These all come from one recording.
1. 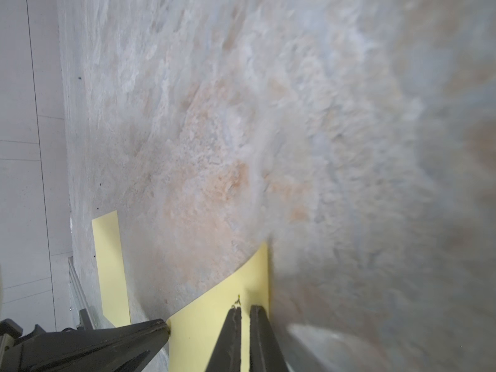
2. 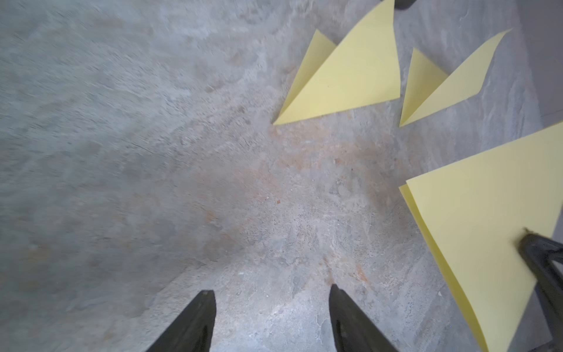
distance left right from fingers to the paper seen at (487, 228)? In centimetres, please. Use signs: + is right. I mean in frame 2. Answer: +17.8
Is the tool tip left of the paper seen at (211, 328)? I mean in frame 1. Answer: no
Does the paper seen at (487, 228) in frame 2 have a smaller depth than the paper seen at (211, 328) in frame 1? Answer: no
